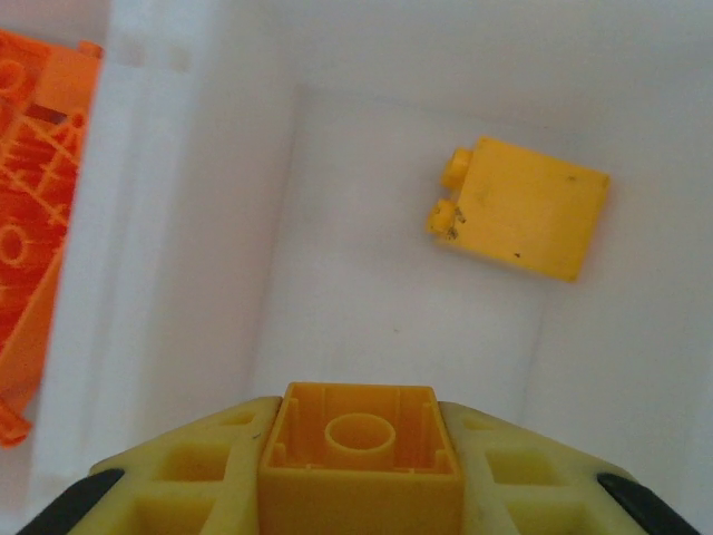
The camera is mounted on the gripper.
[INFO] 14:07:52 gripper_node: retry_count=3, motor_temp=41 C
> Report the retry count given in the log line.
The retry count is 3.
> Which one is deeper in the image, point [437, 93] or the yellow brick at pixel [360, 435]?
point [437, 93]
> How far is point [215, 473] from where the picture was taken in cm? Digits only.
7.1
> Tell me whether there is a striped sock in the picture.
No, there is no striped sock in the picture.
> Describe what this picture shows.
A gripper with pale yellow fingers holds a yellow toy brick over a white bin with another yellow brick in it, while orange-red plastic pieces show at the left edge.
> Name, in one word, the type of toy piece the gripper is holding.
Brick
> Camera-to-point [143, 274] range in cm? Digits only.
8.4
> How far does the camera sit from the loose brick at pixel [524, 212] in cm? Digits only.
13.0
